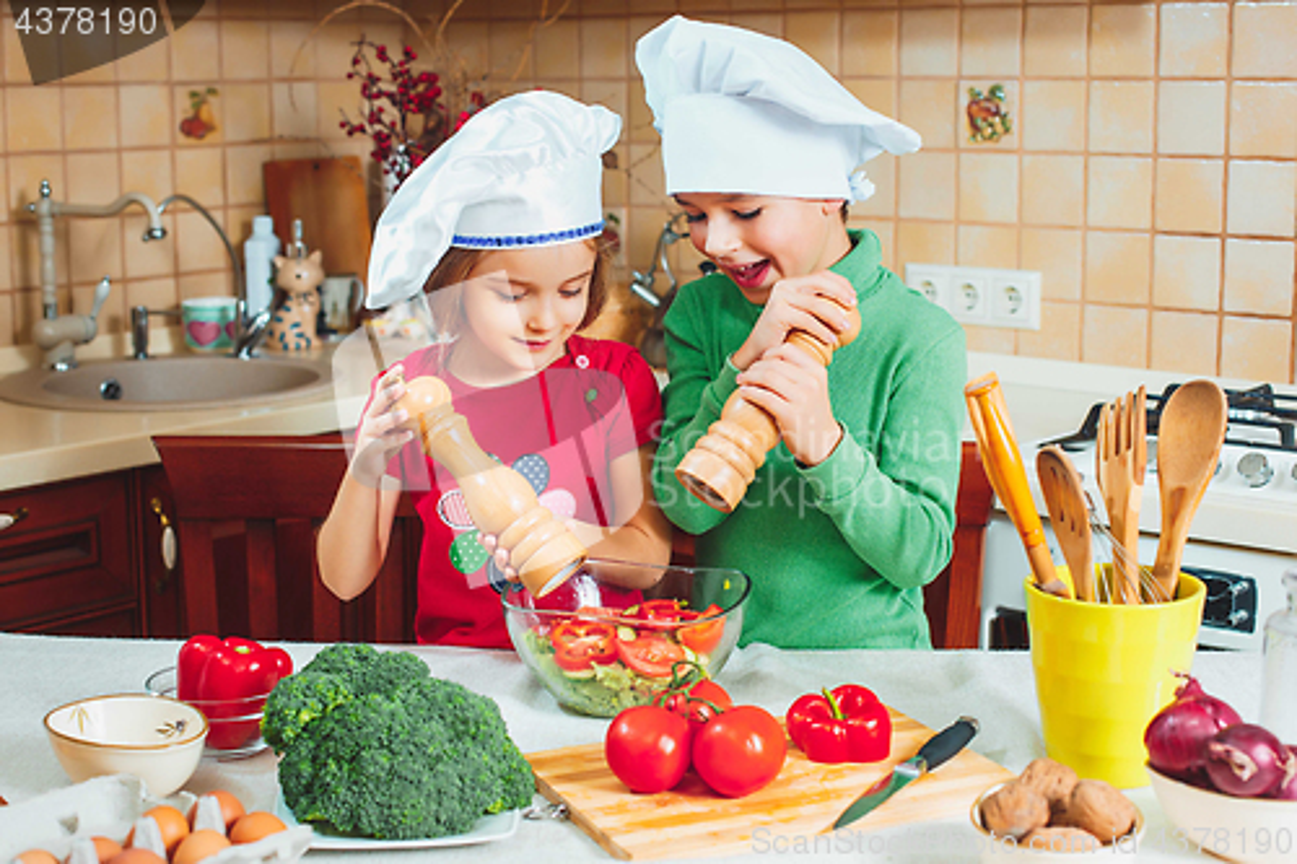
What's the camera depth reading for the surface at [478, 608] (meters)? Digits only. 2.19
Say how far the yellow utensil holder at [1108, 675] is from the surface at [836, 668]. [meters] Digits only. 0.36
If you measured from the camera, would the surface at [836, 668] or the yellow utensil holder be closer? yellow utensil holder
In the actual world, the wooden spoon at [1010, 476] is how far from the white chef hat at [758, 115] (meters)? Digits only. 0.45
